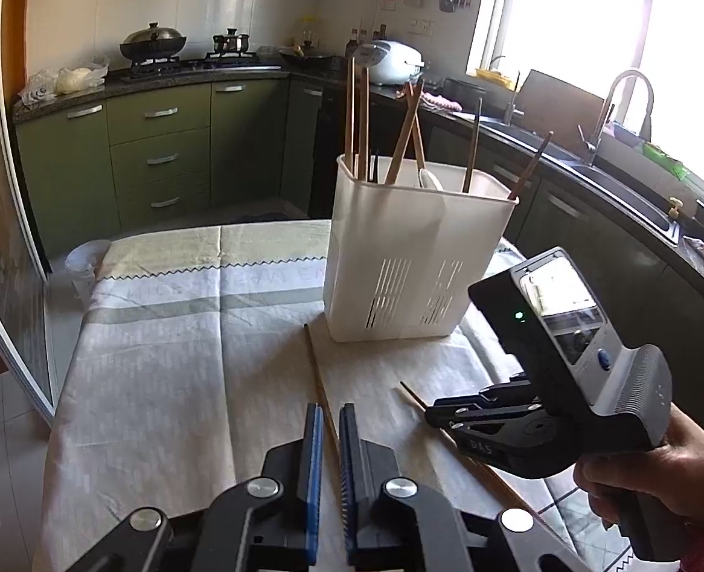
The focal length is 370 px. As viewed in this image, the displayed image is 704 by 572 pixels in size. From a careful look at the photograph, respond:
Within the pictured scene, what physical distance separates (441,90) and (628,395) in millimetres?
1547

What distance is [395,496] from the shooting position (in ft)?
0.24

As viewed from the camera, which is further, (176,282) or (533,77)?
(533,77)

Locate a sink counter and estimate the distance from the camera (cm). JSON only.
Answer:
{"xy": [628, 196], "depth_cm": 97.7}

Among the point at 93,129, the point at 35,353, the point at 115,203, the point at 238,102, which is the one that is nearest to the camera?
the point at 35,353

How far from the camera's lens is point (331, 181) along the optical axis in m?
1.60

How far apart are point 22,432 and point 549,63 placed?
242.6 cm

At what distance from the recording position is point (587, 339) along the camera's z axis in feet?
0.53

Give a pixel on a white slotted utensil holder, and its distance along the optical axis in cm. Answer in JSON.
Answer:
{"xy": [416, 256], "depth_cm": 28.8}

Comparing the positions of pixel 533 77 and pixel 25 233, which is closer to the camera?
pixel 25 233

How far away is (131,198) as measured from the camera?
1.44 m

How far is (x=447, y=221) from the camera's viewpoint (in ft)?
0.89

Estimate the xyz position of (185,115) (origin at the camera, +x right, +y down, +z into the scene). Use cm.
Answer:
(-70.2, -76.3, 138.2)

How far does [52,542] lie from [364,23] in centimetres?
226.9

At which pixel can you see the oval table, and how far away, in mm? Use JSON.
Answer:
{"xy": [187, 365], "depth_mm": 286}

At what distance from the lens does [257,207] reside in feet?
6.33

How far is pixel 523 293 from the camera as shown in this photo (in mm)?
158

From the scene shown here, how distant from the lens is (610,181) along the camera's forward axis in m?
1.01

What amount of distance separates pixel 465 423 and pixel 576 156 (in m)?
1.32

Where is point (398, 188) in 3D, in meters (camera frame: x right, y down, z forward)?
(0.031, -0.066, 0.244)
